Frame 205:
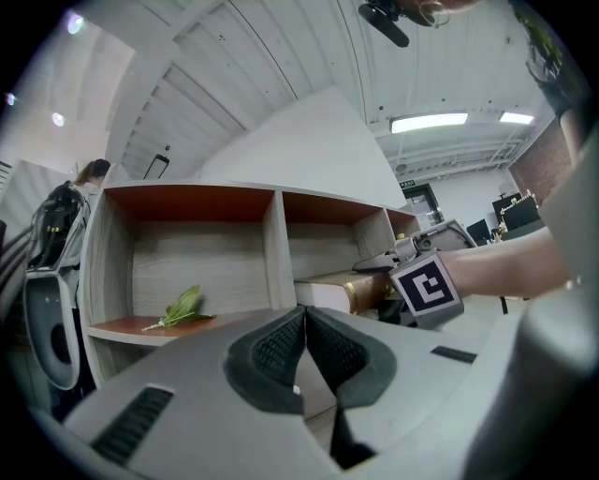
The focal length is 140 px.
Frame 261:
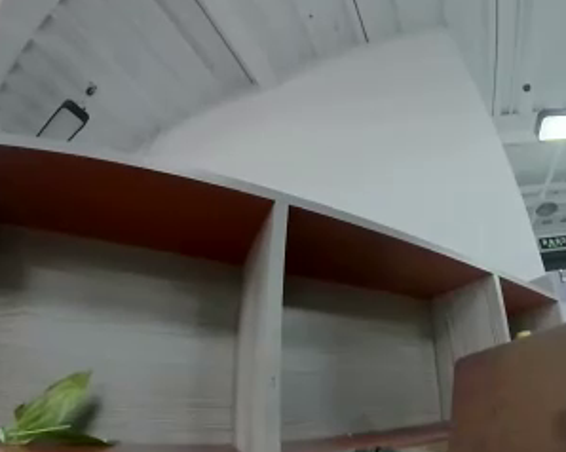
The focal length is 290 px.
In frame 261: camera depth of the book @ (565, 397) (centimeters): 10.2
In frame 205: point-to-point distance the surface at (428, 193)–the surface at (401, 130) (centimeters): 227.5
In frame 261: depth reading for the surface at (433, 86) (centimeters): 107.7
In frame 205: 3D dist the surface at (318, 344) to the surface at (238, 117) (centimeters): 175.4
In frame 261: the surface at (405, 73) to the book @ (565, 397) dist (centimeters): 141.5
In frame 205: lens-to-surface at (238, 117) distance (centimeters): 109.1
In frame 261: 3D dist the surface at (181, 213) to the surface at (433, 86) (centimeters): 120.5
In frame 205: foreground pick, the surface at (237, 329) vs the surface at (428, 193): surface at (237, 329)
